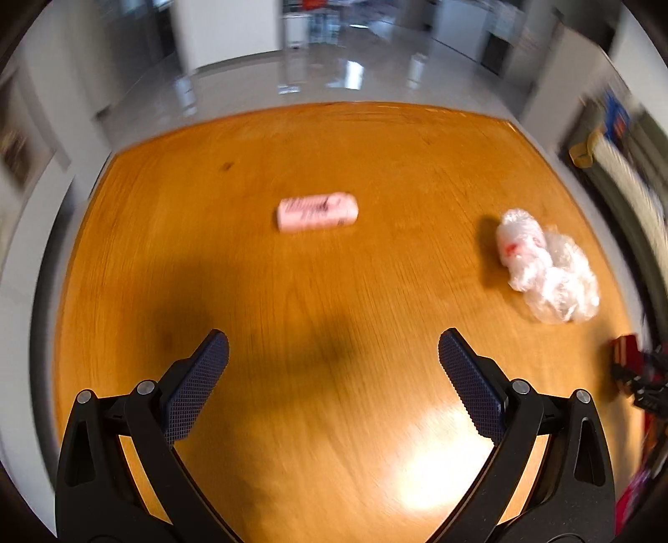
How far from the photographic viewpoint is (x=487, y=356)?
0.172m

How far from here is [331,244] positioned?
209 mm

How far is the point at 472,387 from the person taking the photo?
74mm

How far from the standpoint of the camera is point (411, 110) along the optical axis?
33.6 cm

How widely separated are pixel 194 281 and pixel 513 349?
0.271 metres

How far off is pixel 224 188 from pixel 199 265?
3.49 inches

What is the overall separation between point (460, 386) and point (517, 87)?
373.6cm

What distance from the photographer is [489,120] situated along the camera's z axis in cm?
36.5

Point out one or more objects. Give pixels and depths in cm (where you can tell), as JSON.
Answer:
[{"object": "pink packet", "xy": [317, 211], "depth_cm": 20.6}, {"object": "crumpled clear plastic bag", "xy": [545, 267]}, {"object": "wooden table", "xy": [250, 292], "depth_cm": 18.5}]

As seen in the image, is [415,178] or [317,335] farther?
[415,178]

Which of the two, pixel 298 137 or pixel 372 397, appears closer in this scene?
pixel 372 397

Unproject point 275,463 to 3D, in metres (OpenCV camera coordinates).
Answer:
(-0.039, 0.126, 0.130)

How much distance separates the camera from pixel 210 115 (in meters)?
1.081

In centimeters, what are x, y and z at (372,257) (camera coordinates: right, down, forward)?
(3.0, -1.0, 20.6)

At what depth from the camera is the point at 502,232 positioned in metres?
0.202

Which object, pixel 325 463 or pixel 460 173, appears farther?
pixel 460 173

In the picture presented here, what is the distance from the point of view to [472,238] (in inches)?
8.80

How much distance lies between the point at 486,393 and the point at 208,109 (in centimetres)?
160.3
